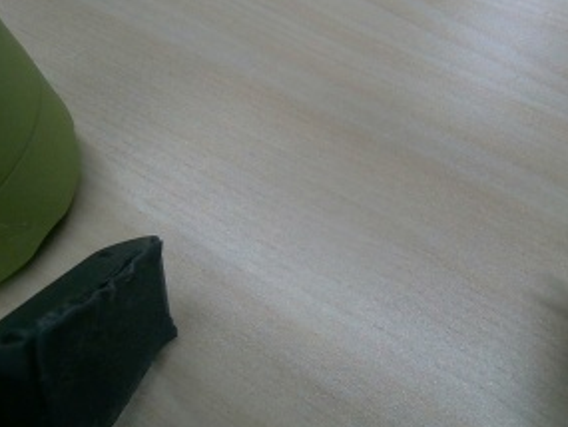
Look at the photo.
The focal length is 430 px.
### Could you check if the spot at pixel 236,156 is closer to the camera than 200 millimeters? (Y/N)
Y.

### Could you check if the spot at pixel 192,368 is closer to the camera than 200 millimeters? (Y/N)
Y.

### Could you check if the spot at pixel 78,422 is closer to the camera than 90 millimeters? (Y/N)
Y.

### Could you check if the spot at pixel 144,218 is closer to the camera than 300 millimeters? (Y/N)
Y.

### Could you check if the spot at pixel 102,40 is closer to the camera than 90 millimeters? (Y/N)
N.

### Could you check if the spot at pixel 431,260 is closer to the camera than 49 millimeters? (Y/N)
N.

